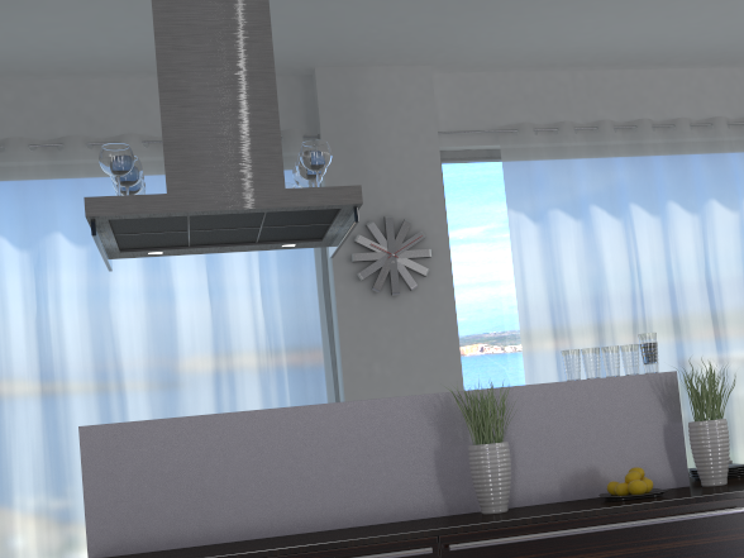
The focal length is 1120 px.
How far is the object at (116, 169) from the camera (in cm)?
412.5
